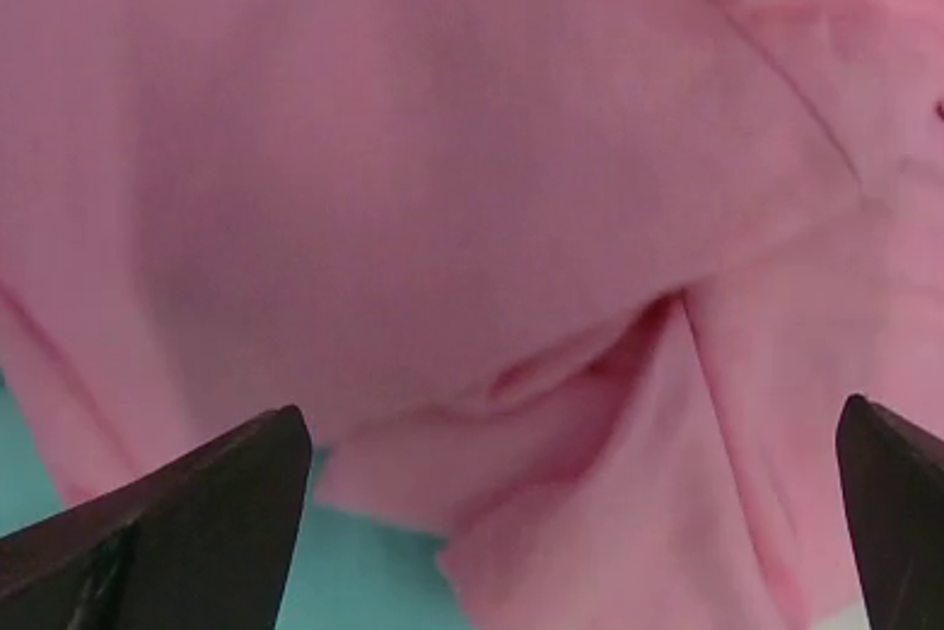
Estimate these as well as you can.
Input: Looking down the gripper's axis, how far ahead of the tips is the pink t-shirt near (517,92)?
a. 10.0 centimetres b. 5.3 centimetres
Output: b
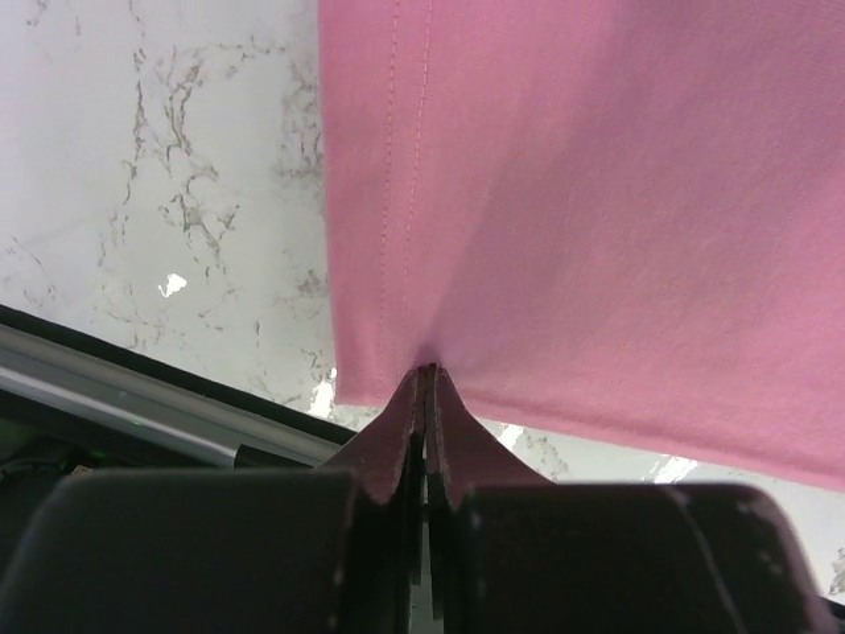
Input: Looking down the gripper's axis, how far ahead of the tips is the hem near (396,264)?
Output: 1.6 centimetres
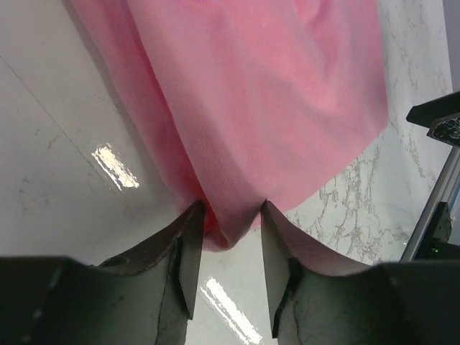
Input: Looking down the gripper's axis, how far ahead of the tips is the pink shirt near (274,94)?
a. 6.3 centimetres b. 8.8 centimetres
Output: a
